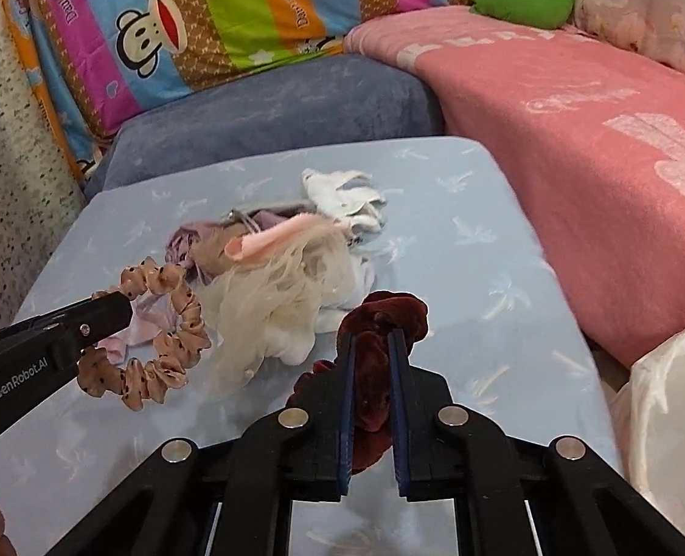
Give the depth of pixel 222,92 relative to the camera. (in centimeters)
84.3
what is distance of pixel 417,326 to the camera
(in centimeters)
14.7
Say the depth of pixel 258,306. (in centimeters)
24.2
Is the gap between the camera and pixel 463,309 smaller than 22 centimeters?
Nope.
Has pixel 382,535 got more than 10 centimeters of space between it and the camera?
Yep.
